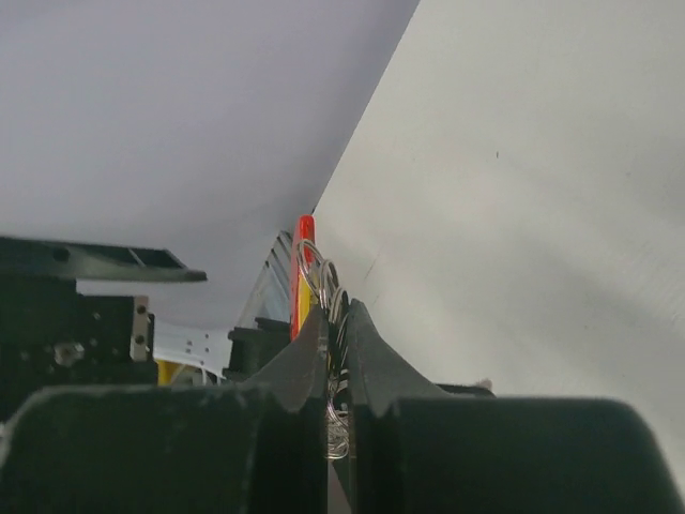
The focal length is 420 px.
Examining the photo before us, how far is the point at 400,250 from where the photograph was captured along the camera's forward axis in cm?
54.0

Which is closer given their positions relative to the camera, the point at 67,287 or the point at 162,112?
the point at 67,287

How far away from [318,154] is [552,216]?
49.0cm

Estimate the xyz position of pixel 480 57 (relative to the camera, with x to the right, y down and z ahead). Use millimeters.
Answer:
(163, -246, 498)

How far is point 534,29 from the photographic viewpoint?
441 mm

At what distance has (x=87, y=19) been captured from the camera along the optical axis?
537mm

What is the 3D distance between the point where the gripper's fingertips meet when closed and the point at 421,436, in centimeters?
11.7

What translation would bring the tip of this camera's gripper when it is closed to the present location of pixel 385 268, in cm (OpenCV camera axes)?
(5.7, -1.0, 40.7)

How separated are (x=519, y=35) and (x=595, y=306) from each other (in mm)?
309

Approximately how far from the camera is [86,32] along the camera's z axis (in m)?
0.543

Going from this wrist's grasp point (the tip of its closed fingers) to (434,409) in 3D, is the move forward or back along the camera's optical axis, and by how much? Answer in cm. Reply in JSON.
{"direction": "back", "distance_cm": 11.7}

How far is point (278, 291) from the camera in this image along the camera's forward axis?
787 millimetres

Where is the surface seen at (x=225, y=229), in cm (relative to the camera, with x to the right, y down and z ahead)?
(-22.2, -6.1, 78.2)

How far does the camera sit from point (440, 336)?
0.459 m

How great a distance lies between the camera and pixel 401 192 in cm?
56.2

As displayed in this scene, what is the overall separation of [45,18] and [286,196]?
1.389 ft

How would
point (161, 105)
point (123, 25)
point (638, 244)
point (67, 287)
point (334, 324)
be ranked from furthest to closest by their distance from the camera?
point (161, 105) > point (123, 25) > point (638, 244) > point (67, 287) > point (334, 324)

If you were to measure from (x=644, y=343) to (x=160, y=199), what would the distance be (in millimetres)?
683

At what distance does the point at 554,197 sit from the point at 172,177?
1.882ft

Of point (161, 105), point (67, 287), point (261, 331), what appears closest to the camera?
point (67, 287)

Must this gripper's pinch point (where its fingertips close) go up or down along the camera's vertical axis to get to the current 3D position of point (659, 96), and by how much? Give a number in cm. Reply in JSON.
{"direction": "up", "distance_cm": 15.0}

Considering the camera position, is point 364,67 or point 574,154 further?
point 364,67

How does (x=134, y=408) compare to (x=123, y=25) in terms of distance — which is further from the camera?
(x=123, y=25)

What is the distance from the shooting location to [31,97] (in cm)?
55.3

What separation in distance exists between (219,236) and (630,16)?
26.08 inches

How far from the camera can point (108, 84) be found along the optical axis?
58.3cm

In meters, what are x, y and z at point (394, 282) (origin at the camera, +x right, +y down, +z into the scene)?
(0.065, 0.025, 0.538)
